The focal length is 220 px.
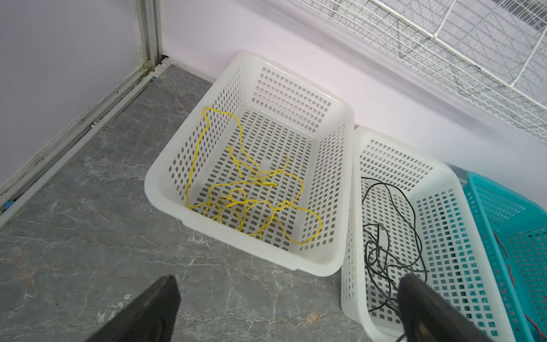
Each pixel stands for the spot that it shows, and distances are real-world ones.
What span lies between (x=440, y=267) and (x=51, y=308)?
1.955ft

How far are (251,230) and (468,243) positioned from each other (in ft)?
1.306

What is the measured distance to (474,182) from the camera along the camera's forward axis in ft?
1.679

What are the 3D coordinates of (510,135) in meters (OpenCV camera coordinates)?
(0.534, -0.075, 0.479)

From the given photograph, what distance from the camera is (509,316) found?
0.362m

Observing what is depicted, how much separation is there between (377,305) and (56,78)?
2.013 ft

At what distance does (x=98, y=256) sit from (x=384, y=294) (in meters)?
0.440

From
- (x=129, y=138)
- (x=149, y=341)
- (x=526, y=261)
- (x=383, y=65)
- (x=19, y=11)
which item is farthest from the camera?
(x=526, y=261)

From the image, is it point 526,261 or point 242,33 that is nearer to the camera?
point 242,33

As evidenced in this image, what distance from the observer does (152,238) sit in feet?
1.099

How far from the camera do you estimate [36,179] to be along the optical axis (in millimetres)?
374

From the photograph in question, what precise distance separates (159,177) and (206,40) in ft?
1.131

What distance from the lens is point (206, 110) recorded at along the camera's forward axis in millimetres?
350

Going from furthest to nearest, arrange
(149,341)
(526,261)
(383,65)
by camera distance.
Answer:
(526,261)
(383,65)
(149,341)

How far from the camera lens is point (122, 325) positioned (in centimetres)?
7.1

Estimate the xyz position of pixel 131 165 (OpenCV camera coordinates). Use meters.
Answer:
(-0.228, -0.009, 0.375)

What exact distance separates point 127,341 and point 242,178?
35.4 centimetres

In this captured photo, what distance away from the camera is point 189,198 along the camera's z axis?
0.367 meters

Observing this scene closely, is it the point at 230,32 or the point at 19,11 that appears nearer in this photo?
the point at 19,11

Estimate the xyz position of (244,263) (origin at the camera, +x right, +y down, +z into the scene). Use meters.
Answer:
(-0.043, 0.133, 0.357)

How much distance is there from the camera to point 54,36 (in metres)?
0.322

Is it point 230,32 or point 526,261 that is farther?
point 526,261

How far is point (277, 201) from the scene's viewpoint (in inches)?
16.45
